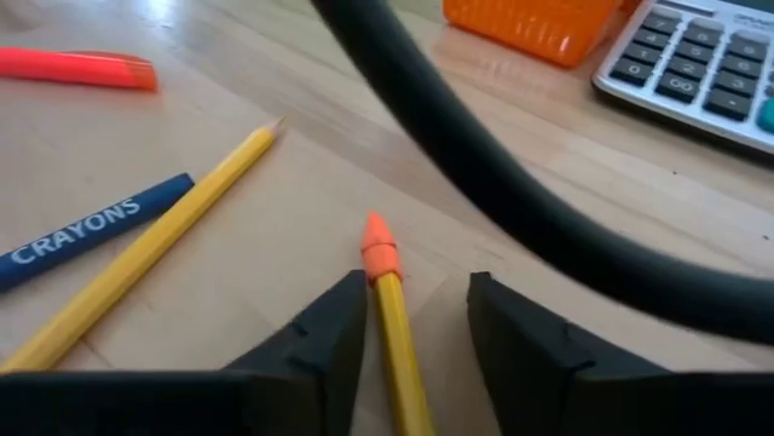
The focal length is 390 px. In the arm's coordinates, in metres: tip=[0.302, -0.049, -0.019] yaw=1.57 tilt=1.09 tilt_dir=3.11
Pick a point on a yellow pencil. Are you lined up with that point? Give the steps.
Yellow pencil: at (393, 321)
Where the gripper would land, going straight down: (418, 299)
Offset right in the picture ≈ -0.008 m
Offset up in the picture ≈ -0.011 m
Picture right, in the arm's axes = (cos(yaw), sin(yaw)) = (cos(1.57), sin(1.57)) = (0.001, 1.000)
Picture up, in the arm's axes = (-sin(yaw), cos(yaw)) = (-1.000, 0.001)
Move = offset right × picture right + offset up × picture up = -0.008 × (0.001, 1.000) + (-0.011) × (-1.000, 0.001) = (0.011, -0.008) m
Goal = tip + move = (0.302, -0.049) + (0.011, -0.008) = (0.313, -0.057) m
Distance to move = √(0.011² + (-0.008)²) = 0.014 m
Lined up (within 0.02 m)? 0.014 < 0.02, so yes
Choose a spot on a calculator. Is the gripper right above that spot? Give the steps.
Calculator: at (694, 67)
Where the gripper would land, going straight down: (418, 299)
Offset right in the picture ≈ 0.143 m
Offset up in the picture ≈ 0.127 m
Picture right, in the arm's axes = (cos(yaw), sin(yaw)) = (cos(1.57), sin(1.57)) = (0.001, 1.000)
Picture up, in the arm's axes = (-sin(yaw), cos(yaw)) = (-1.000, 0.001)
Move = offset right × picture right + offset up × picture up = 0.143 × (0.001, 1.000) + 0.127 × (-1.000, 0.001) = (-0.127, 0.143) m
Goal = tip + move = (0.302, -0.049) + (-0.127, 0.143) = (0.175, 0.094) m
Distance to move = √((-0.127)² + 0.143²) = 0.191 m
Lined up (within 0.02 m)? 0.191 ≥ 0.02, so no
